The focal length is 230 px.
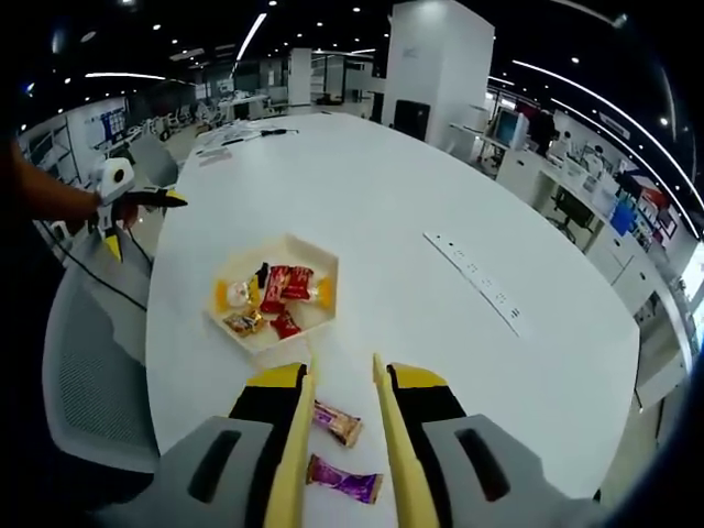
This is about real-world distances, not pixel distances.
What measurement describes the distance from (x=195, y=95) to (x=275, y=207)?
22.770 feet

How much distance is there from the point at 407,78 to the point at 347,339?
3.25 meters

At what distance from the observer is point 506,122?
1554 millimetres

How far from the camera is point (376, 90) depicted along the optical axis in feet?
9.99

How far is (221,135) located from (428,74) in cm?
246.5

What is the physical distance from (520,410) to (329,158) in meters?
0.88

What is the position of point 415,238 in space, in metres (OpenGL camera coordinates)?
(0.140, 0.057, -0.477)

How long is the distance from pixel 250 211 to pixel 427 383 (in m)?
0.54

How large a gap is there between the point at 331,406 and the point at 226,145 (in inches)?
46.59

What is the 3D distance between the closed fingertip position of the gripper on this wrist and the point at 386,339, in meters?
0.19

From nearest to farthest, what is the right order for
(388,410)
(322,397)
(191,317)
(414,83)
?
(388,410), (322,397), (191,317), (414,83)

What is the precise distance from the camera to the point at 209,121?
4.39 metres

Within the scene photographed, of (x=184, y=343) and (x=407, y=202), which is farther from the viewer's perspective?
(x=407, y=202)

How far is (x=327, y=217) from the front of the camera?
0.51 m

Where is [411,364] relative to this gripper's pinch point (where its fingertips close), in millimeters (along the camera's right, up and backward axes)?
(73, -78, -156)

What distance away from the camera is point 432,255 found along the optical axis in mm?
440

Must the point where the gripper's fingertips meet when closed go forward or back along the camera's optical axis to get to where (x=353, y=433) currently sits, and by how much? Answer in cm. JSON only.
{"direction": "forward", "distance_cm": 7.8}

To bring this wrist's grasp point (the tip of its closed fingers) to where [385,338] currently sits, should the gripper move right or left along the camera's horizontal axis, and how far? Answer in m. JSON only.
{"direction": "right", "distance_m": 0.040}

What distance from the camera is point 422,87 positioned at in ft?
6.95

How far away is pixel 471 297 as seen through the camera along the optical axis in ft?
1.21

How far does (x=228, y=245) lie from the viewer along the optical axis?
1.388 feet

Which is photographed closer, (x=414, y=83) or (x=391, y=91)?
(x=414, y=83)

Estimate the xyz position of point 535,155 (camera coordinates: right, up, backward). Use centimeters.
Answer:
(200.4, 117.8, -168.7)

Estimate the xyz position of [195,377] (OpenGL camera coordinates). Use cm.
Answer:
(-20.8, -15.3, -23.7)

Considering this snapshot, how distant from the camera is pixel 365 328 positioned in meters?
0.32

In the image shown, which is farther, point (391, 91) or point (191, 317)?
point (391, 91)

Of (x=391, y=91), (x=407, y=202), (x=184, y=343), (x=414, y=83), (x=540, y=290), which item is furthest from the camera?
(x=391, y=91)
